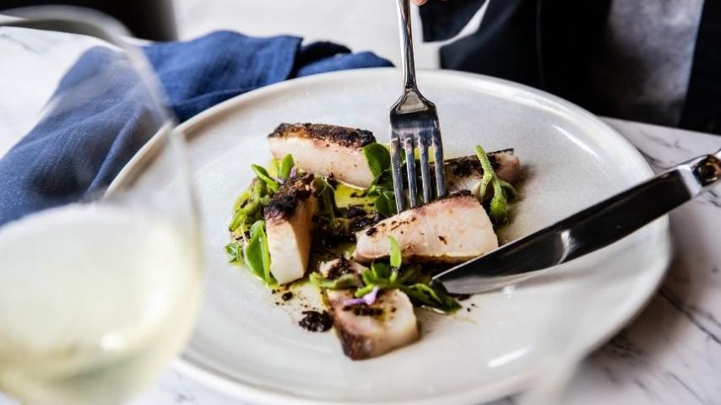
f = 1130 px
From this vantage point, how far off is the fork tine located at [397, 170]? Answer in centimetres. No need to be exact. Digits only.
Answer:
52
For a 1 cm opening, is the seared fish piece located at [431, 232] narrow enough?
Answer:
No.
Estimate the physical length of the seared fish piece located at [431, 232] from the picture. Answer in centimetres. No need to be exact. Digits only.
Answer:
6
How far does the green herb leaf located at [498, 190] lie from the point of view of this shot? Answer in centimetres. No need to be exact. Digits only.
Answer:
52
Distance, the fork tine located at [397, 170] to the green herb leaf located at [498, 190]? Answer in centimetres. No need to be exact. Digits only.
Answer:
5
